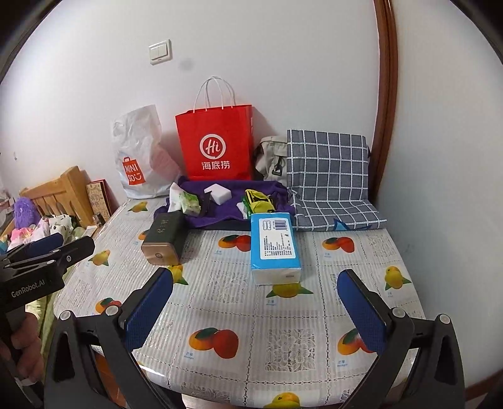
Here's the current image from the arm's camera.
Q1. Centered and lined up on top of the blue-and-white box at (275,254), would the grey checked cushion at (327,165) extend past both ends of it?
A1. Yes

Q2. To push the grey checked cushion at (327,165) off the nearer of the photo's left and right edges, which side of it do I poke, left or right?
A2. Left

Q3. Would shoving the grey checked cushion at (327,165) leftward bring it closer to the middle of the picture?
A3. Yes

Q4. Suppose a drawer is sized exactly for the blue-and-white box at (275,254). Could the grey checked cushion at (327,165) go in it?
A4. No

